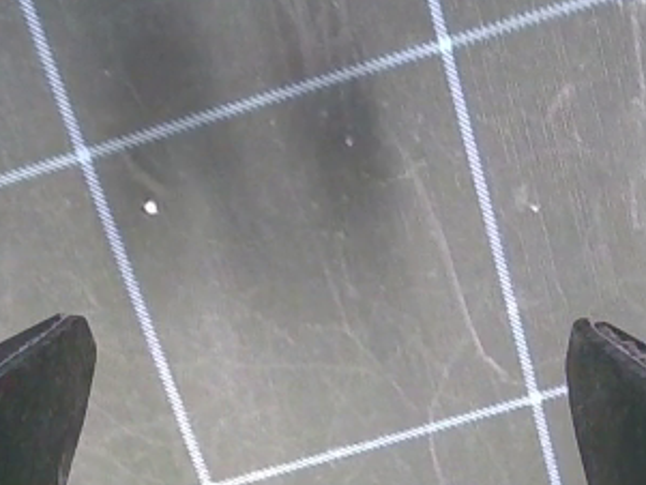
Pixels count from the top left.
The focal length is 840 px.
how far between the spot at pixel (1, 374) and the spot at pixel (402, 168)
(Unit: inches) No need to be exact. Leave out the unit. 6
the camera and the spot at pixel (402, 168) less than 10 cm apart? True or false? false
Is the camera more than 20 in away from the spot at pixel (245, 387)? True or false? false
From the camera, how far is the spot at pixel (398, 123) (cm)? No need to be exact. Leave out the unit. 23
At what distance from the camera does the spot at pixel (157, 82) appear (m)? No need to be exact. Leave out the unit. 0.23
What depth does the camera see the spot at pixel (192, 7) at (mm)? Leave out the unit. 225
